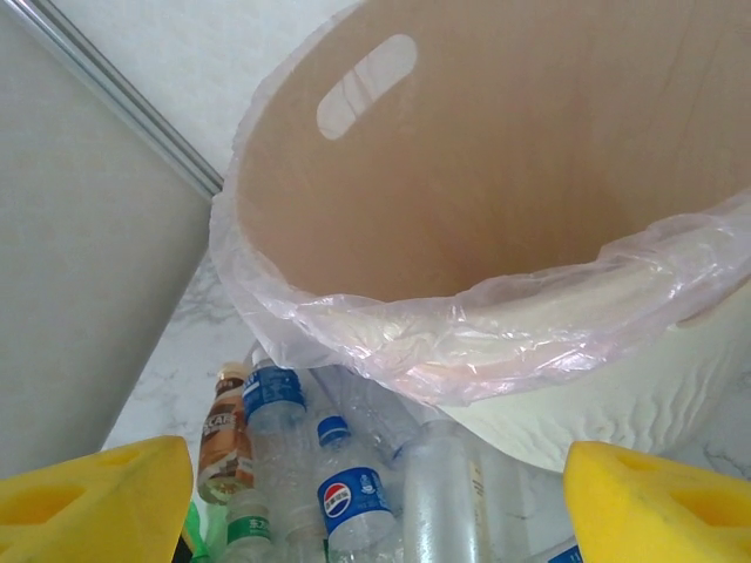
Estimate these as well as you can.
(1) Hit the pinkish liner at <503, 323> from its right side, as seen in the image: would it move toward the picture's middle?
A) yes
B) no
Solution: A
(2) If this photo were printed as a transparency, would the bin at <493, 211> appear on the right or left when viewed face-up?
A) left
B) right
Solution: B
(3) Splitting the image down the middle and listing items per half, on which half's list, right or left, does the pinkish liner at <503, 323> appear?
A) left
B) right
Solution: B
